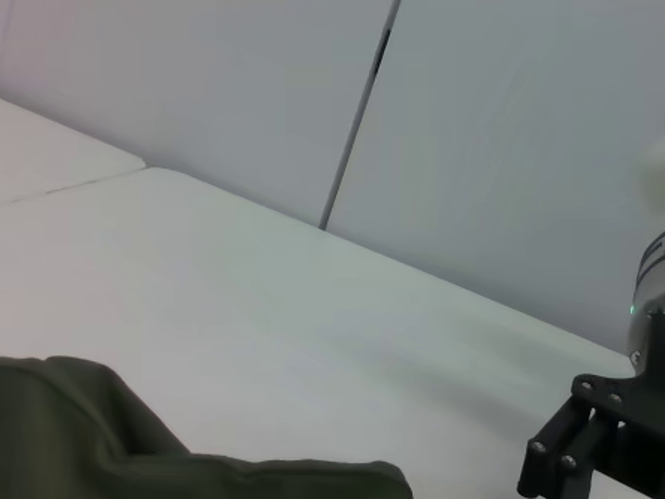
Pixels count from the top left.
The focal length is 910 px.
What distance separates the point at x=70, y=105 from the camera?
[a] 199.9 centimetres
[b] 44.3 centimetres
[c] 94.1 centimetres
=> [c]
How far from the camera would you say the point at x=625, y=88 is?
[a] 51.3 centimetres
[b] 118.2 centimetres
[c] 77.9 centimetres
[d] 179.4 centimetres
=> [c]
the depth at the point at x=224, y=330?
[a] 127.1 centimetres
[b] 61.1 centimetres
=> [b]
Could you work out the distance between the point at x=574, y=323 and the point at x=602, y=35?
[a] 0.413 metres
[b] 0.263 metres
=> [b]
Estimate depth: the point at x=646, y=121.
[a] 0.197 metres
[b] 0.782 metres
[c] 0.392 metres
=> [b]
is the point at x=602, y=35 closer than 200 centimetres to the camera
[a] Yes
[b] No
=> [a]
